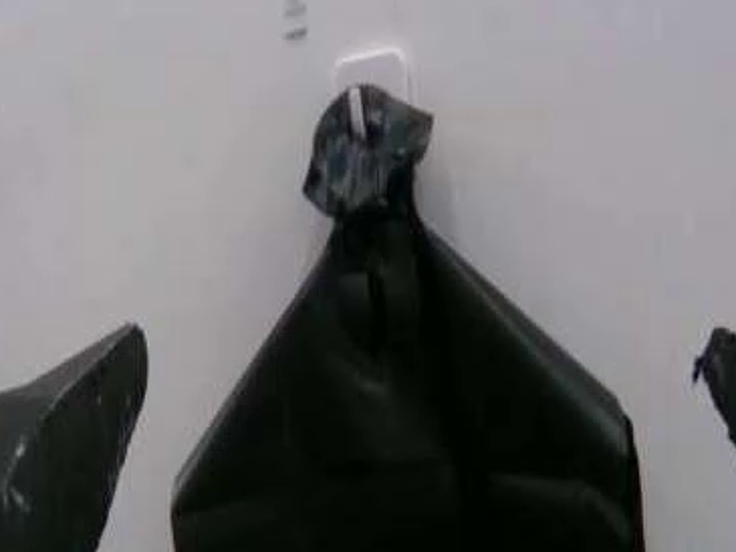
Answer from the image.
From where this photo was taken, how far away is the point at column 511, row 5? A rough figure will do.
Answer:
Approximately 41 cm.
Work out how far the point at column 589, row 454 is from the camera's viewpoint. A rough figure will do.
Answer:
Approximately 34 cm.
How far away does the point at column 168, row 365 sit from the point where this was shot? A rough figure will do.
Answer:
Approximately 48 cm.
